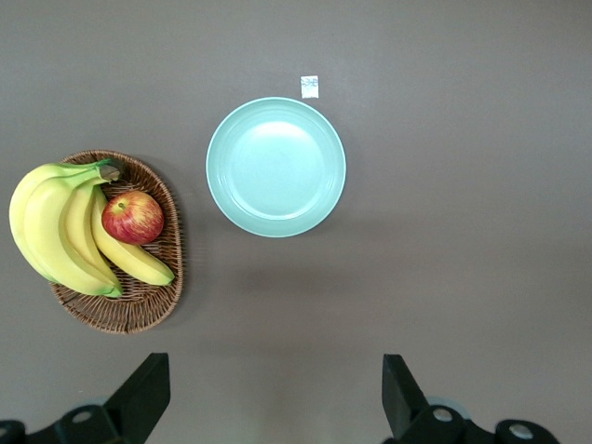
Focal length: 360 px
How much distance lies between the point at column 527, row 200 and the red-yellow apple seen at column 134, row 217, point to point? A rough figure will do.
22 inches
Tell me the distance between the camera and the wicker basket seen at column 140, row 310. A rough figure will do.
22 inches
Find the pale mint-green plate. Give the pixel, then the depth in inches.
column 275, row 166, 21 inches
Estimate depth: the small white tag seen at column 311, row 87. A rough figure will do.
20 inches
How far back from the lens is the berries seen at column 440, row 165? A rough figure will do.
Not in frame
